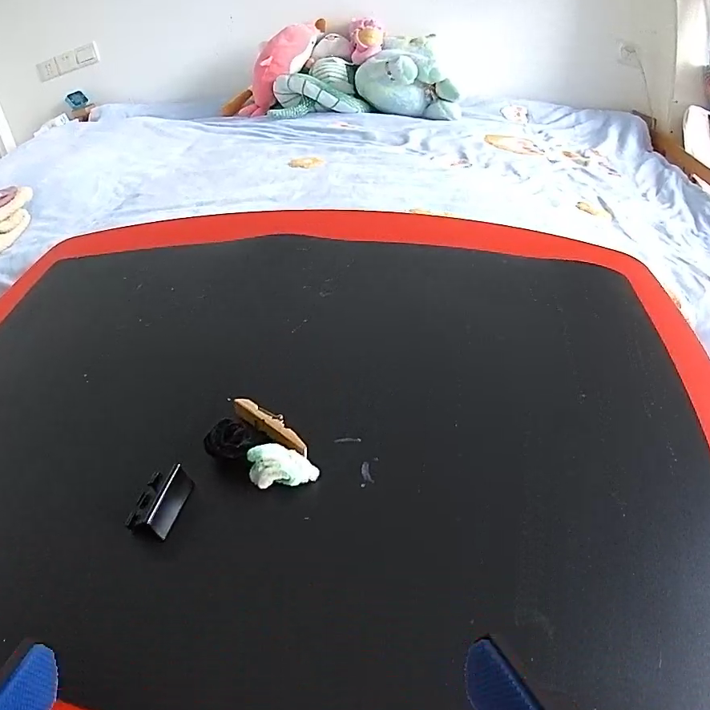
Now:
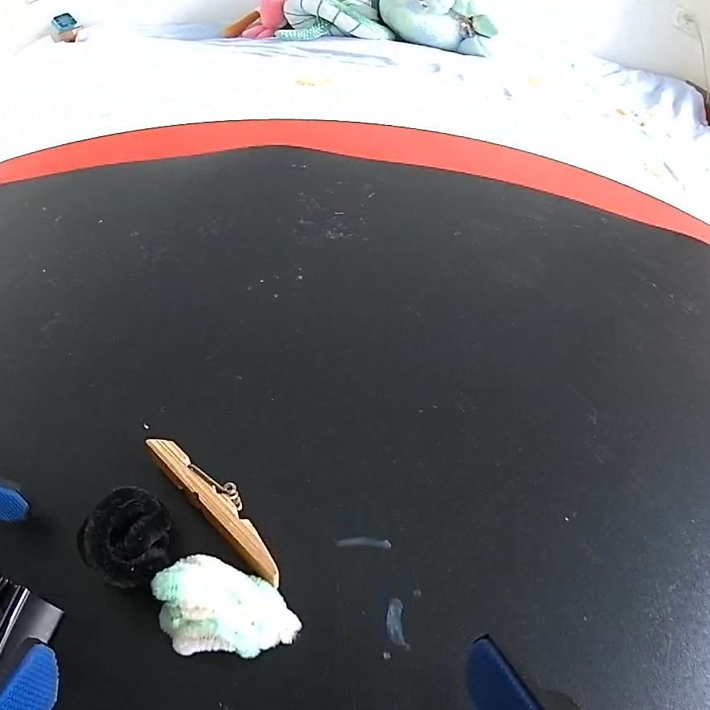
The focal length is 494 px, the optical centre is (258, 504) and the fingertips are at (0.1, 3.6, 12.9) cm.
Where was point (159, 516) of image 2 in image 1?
[246, 428]
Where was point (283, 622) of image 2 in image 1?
[311, 470]
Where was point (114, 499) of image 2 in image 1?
[223, 423]
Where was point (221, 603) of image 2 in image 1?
[282, 458]
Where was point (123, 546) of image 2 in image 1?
[230, 440]
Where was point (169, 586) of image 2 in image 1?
[255, 454]
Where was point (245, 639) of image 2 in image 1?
[295, 474]
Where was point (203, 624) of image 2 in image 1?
[274, 467]
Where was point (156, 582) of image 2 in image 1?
[248, 453]
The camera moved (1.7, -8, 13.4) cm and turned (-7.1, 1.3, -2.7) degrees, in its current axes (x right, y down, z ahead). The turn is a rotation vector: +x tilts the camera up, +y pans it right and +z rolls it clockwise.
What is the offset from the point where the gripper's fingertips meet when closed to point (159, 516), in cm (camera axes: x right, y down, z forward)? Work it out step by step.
In image 1: (246, 428)
Lens distortion: small
Without the rotation = (246, 428) rotated by (7.1, -1.3, 2.7) degrees = (239, 363)
Disparity in y = 363 - 516 = -153 px
Pixels from centre = 363 - 504 = -141 px
Depth = (focal length * move down - pixels from centre * move ahead) / disparity = (494 * (-8) - (-141) * 13.4) / (-153) = (-3952 - (-1889.4)) / (-153) = -2062.6 / (-153) = 13.5 cm
Right of the camera = (x - centre x) * depth / focal length = (159 - 258) * 13.5 / 494 = -2.7 cm
Down from the camera = (y - centre y) * depth / focal length = (516 - 504) * 13.5 / 494 = 0.3 cm
Offset = (right, down, depth) - fingertips = (-2.7, 0.3, 13.5) - (0.1, 3.6, 12.9) = (-2.8, -3.3, 0.6) cm
Is that point where the fingertips would close? no
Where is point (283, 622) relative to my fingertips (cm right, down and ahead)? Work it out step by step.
In image 1: (311, 470)
Lens distortion: small
Without the rotation = (311, 470) rotated by (7.1, -1.3, 2.7) degrees = (303, 410)
Disparity in y = 410 - 622 = -212 px
Pixels from centre = 410 - 504 = -94 px
Depth = (focal length * move down - pixels from centre * move ahead) / disparity = (494 * (-8) - (-94) * 13.4) / (-212) = (-3952 - (-1259.6)) / (-212) = -2692.4 / (-212) = 12.7 cm
Right of the camera = (x - centre x) * depth / focal length = (283 - 258) * 12.7 / 494 = 0.6 cm
Down from the camera = (y - centre y) * depth / focal length = (622 - 504) * 12.7 / 494 = 3.0 cm
Offset = (right, down, depth) - fingertips = (0.6, 3.0, 12.7) - (0.1, 3.6, 12.9) = (0.5, -0.6, -0.2) cm
Is that point where the fingertips would close? yes
